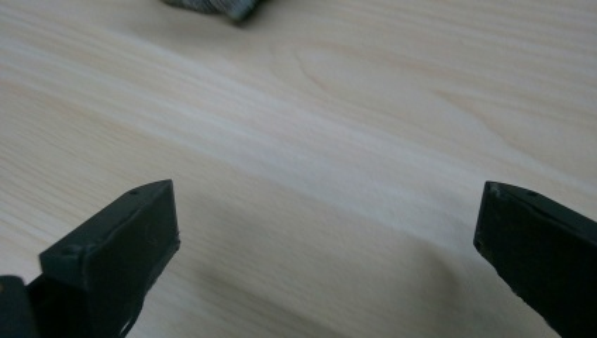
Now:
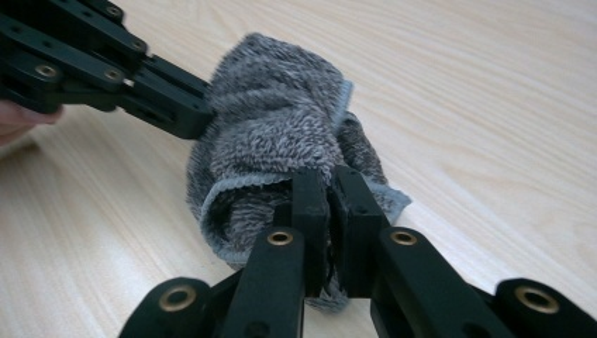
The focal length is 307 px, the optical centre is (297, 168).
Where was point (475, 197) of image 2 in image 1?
[164, 48]
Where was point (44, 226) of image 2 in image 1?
out of view
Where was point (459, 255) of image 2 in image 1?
[133, 112]
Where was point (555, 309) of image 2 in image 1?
on the gripper
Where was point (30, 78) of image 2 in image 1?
moved
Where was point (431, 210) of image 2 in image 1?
[107, 75]
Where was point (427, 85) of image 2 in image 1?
out of view
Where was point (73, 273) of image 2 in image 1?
out of view
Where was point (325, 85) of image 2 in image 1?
out of view
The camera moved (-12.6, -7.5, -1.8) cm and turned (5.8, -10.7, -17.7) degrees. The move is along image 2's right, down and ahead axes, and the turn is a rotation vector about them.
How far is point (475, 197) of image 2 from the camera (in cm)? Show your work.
Same point in image 1: (164, 48)
Lens distortion: small
Corrected for the turn = (164, 48) rotated by (-5.8, 10.7, 17.7) degrees = (264, 64)
Parallax in x = 264 − 475 = -211 px
Pixels from centre = 264 − 297 = -33 px
Depth = (focal length × move right − pixels from centre × move ahead) / parallax = (307 × (-12.6) − (-33) × (-1.8)) / (-211) = (-3868.2 − 59.4) / (-211) = -3927.6 / (-211) = 18.6 cm
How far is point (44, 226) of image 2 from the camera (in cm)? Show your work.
Same point in image 1: out of view, so can't triangulate
Depth by eye ≈ 17.9 cm
